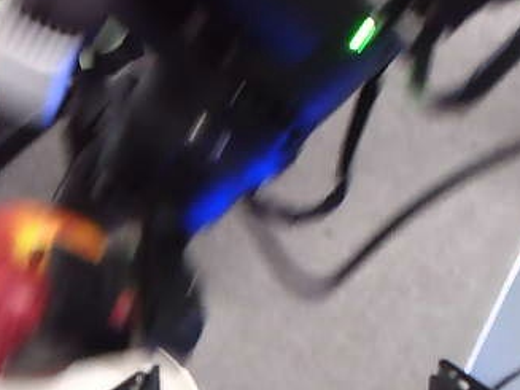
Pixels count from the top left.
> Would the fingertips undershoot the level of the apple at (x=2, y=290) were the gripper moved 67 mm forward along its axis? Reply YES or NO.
YES
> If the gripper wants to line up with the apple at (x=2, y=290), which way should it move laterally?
left
